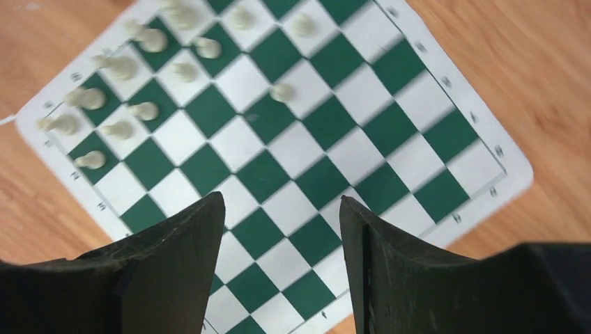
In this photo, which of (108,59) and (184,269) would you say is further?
(108,59)

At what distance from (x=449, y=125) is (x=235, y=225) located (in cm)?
20.5

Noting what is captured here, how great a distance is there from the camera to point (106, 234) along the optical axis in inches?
10.94

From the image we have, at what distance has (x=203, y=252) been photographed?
0.376ft

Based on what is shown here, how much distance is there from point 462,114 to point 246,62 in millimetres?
189

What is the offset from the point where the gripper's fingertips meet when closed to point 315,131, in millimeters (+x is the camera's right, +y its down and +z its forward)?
(26, -47, 110)

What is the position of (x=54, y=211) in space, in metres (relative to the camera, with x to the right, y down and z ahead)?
(-0.224, 0.043, 0.278)

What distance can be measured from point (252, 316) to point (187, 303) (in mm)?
204

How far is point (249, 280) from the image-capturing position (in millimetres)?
275

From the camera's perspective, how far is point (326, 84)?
0.26 m

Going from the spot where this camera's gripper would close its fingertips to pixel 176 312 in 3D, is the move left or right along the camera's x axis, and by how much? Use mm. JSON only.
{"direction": "left", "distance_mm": 29}

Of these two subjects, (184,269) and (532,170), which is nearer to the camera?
(184,269)

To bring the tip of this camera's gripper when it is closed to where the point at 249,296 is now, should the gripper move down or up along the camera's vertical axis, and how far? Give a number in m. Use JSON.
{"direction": "down", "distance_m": 0.103}

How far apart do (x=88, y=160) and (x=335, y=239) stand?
233 millimetres

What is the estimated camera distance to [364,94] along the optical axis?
0.834ft

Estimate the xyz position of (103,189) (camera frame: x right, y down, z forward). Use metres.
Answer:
(-0.174, 0.022, 0.273)

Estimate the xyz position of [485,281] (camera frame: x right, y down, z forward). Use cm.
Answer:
(2.7, 1.6, 4.1)

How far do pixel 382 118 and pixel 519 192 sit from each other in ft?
0.44

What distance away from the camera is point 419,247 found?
81 millimetres

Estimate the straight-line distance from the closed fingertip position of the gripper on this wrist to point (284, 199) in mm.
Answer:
117

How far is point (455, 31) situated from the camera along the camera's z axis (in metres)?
0.25

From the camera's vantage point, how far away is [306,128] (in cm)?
25.9

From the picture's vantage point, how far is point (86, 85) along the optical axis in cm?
26.5

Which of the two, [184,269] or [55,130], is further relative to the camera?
[55,130]

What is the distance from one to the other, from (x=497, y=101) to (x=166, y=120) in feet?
0.94
